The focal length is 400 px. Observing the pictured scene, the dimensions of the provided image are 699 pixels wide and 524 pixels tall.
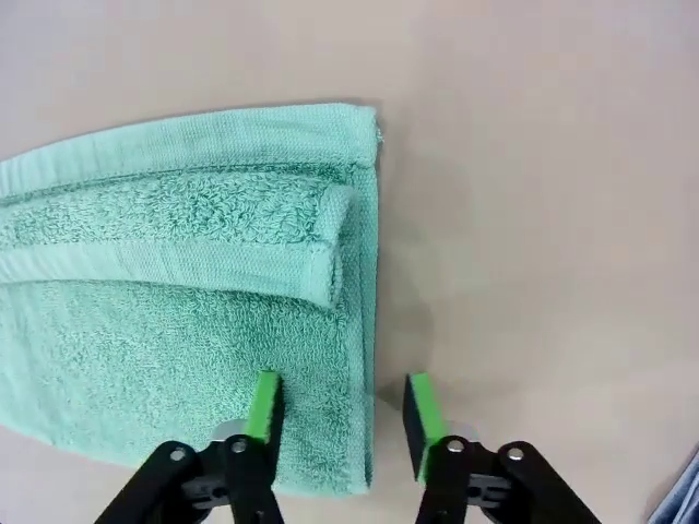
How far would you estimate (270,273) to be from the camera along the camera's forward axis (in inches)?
5.01

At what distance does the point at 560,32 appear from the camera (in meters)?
0.103

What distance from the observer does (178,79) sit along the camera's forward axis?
11.9cm

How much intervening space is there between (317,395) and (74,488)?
23.5 cm

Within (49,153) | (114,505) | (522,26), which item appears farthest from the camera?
(49,153)

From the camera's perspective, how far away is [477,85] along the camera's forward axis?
0.370ft

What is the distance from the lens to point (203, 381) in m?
0.157

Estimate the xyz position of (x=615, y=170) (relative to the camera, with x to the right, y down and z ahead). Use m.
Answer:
(0.094, -0.035, 0.116)

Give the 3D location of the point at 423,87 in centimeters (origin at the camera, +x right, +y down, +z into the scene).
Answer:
(2.3, -5.7, 11.5)

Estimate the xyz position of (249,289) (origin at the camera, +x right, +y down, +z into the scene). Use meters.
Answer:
(-0.035, 0.007, 0.132)

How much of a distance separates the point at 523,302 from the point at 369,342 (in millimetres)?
58

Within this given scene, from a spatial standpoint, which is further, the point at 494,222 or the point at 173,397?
the point at 173,397

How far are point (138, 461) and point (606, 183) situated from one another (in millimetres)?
261

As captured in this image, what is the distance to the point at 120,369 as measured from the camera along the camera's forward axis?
0.161 m

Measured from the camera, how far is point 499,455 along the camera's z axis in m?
0.088

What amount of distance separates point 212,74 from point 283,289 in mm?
78

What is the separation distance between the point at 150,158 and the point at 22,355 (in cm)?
15.6

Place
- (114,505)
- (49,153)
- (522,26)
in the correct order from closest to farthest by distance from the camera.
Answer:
1. (114,505)
2. (522,26)
3. (49,153)

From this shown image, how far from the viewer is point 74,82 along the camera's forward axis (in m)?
0.120

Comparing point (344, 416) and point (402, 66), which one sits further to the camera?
point (344, 416)

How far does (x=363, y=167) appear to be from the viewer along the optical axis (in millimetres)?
123

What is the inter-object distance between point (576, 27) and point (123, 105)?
0.543ft

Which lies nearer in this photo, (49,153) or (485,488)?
(485,488)
